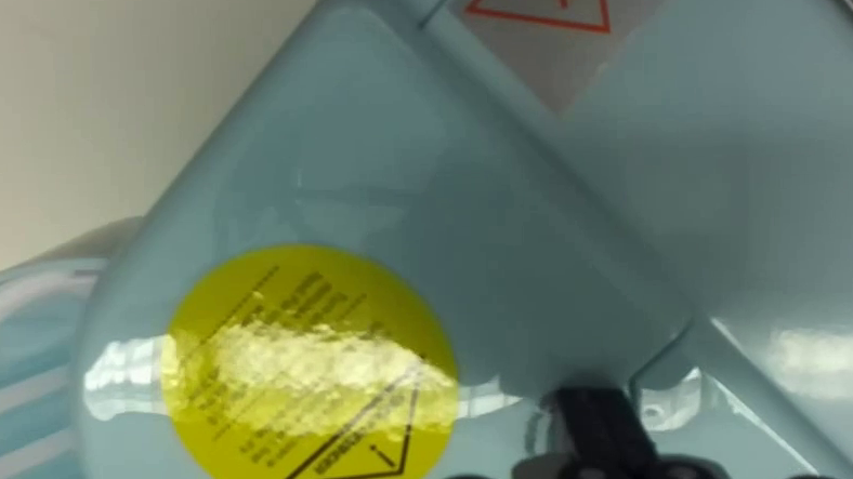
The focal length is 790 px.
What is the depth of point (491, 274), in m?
0.16
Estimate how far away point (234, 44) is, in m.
0.34
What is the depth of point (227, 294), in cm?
16.6
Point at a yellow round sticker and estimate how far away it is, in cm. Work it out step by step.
Pixel: (309, 358)
Edge pixels: (169, 327), (450, 434)
Size in pixels = √((450 − 169)² + (434 − 327)²) = 301 px
True size ≈ 6.5 cm
Distance from the camera = focal length × true size / size in pixels = 790 × 6.5 / 301 = 17.1 cm
